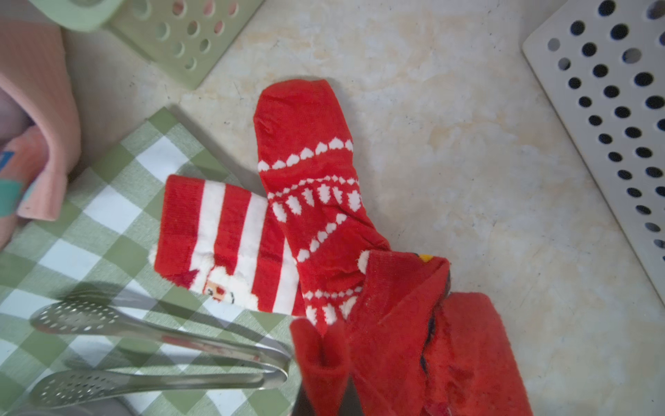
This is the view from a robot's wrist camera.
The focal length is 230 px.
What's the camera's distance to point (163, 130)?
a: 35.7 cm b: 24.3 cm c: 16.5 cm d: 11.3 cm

c

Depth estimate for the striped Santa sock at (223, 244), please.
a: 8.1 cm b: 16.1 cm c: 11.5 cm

b

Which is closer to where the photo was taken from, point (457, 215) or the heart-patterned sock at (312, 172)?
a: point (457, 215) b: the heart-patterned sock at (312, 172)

b

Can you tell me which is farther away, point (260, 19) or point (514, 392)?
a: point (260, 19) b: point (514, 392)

a

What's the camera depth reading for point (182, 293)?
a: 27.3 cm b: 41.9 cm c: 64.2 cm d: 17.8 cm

d

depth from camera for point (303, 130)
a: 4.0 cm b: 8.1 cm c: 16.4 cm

c

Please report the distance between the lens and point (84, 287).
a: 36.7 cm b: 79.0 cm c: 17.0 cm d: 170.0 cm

c

